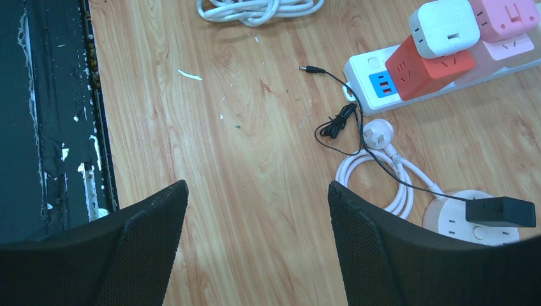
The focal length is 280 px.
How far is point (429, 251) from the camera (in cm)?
5.6
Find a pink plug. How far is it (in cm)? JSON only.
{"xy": [508, 17], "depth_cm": 30.0}
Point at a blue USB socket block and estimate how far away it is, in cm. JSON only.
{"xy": [380, 79], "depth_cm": 35.3}
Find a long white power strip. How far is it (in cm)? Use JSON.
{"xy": [365, 64], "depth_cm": 35.7}
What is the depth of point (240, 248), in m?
0.313
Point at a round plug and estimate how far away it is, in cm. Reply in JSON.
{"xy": [378, 131], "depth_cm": 33.5}
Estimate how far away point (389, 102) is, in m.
0.346
